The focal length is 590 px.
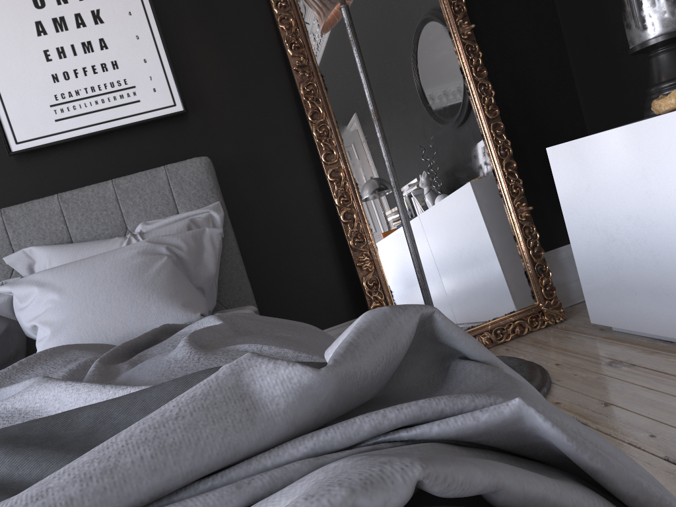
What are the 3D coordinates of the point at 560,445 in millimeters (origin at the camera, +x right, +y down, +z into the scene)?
(206, 167, 543)

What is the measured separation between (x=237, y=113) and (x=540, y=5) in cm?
178

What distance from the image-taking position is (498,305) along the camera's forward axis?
2.98 m

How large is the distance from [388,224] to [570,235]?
2.76 feet

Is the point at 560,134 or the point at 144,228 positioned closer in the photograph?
the point at 144,228

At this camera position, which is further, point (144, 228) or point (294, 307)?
point (294, 307)

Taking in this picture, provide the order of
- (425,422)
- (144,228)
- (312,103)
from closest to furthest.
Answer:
1. (425,422)
2. (144,228)
3. (312,103)

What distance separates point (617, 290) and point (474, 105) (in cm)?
116

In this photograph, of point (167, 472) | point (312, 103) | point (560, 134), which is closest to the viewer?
point (167, 472)

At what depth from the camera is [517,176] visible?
3.01 metres

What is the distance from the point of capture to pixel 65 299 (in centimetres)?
198

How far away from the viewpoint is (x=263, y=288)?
2.88 meters

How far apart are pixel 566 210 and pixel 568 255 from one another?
0.71 metres

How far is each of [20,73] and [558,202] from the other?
2.76 metres

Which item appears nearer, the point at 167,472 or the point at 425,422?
the point at 167,472

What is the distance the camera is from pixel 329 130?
2.83 metres

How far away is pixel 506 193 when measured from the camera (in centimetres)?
300

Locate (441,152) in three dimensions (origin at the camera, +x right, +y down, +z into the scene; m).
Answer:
(0.52, -0.57, 2.96)

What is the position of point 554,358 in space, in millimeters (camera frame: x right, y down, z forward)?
(943, 407, 2545)

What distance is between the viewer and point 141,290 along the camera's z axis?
79.4 inches

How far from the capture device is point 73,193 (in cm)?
252

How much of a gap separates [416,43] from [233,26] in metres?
0.91

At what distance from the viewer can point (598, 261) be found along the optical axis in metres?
2.54
